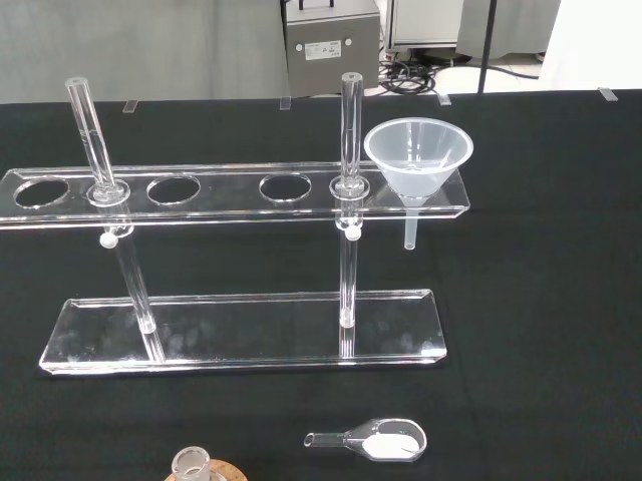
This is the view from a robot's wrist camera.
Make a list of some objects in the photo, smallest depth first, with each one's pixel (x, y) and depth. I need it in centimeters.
clear glass scoop: [391, 439]; 53.4 cm
white plastic funnel: [415, 156]; 54.0 cm
clear acrylic funnel rack: [349, 327]; 63.7 cm
gray metal box: [324, 42]; 204.9 cm
black cable: [409, 77]; 241.4 cm

